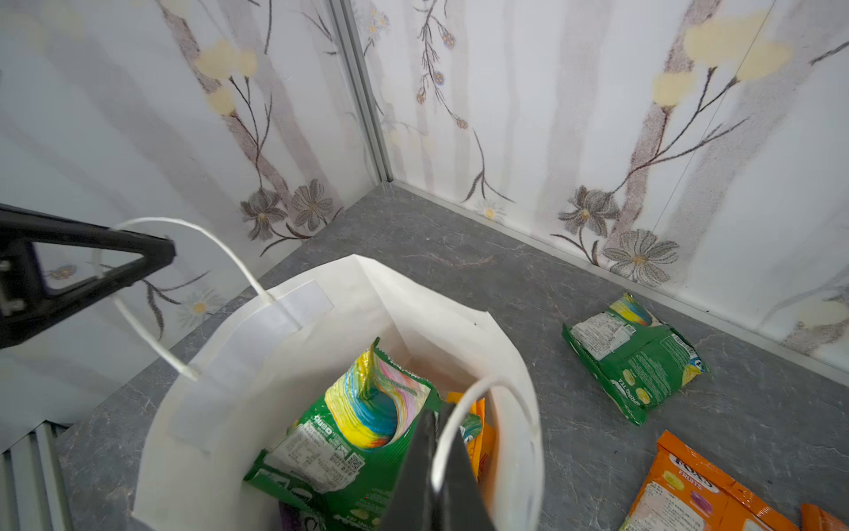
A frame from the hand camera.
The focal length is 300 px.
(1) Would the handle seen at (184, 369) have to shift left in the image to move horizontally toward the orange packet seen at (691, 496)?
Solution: no
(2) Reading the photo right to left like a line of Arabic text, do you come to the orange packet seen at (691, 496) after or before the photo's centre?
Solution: before
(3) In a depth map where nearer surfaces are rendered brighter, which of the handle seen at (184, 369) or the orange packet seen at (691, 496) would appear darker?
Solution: the orange packet
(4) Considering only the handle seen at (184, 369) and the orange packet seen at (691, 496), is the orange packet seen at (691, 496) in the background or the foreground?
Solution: the background
